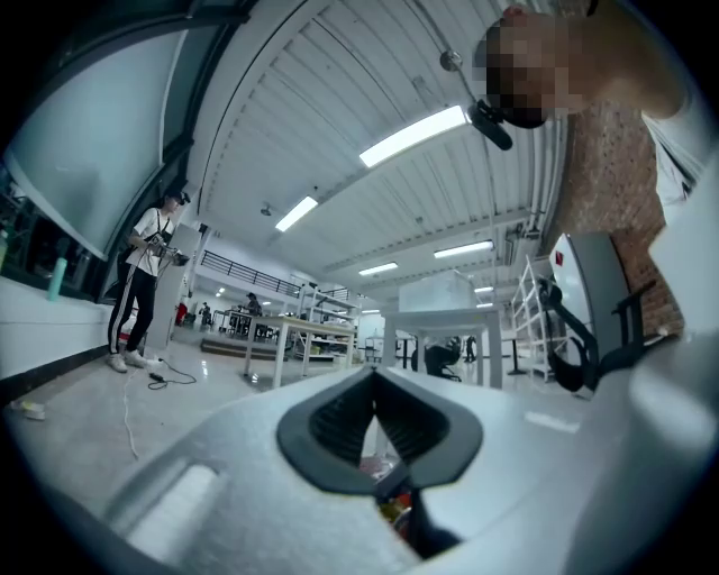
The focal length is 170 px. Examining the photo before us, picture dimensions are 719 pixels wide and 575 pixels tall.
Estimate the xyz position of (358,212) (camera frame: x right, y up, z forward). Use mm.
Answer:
(-135, 1277, 2838)

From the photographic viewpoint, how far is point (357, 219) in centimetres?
299.2

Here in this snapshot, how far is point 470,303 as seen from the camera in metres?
0.873

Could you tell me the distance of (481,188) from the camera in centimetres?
204.1

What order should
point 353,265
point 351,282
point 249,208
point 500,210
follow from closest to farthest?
1. point 500,210
2. point 249,208
3. point 353,265
4. point 351,282

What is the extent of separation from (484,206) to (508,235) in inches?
41.53

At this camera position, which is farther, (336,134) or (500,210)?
(500,210)

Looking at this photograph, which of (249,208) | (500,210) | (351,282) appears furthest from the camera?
(351,282)

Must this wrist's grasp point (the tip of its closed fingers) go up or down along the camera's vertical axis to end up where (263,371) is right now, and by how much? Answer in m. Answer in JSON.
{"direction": "down", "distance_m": 1.123}

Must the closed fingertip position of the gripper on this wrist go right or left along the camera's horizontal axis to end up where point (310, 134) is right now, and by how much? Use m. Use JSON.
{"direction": "left", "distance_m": 0.669}

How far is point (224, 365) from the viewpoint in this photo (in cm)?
169.8

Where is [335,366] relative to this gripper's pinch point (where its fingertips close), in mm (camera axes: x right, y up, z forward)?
(-690, -1721, 3356)

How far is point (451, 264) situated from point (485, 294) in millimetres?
1815

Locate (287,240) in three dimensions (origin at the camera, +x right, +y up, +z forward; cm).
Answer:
(-185.5, 104.4, 368.2)

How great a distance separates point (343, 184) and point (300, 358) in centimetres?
364.5

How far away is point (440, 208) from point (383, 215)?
0.982 meters

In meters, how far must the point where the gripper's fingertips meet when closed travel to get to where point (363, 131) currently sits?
2.310

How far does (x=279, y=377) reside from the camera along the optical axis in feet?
3.959

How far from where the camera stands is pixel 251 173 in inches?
78.76

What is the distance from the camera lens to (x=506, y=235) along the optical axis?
2.871 m

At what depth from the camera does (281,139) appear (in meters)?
1.589

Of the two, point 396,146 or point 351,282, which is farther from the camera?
point 351,282

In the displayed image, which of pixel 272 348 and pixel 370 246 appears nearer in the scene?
pixel 272 348

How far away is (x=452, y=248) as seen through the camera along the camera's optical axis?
10.028 ft

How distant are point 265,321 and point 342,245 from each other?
2600 millimetres

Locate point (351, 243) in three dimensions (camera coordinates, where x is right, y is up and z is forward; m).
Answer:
(-0.344, 0.943, 3.692)

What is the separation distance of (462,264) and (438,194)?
249.9 cm
